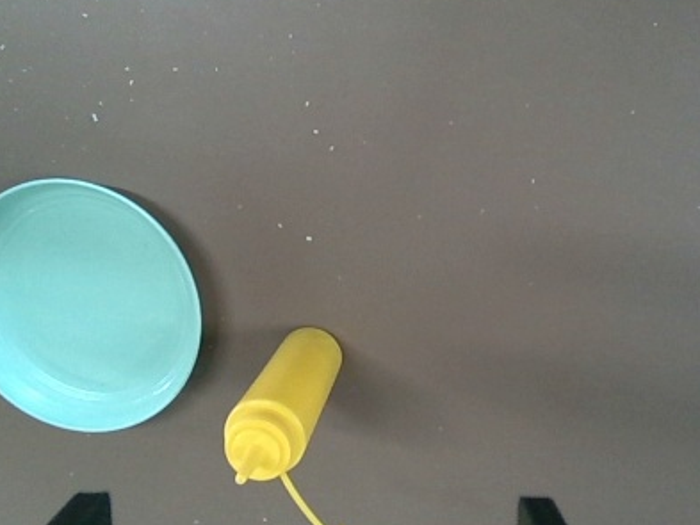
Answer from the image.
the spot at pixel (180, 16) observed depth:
47.6 centimetres.
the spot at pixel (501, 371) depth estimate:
50.5 centimetres.
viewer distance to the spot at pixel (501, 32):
44.9 centimetres.
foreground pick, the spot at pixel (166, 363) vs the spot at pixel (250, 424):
The spot at pixel (250, 424).
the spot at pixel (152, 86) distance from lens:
49.1 centimetres.
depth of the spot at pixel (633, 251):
47.1 centimetres.
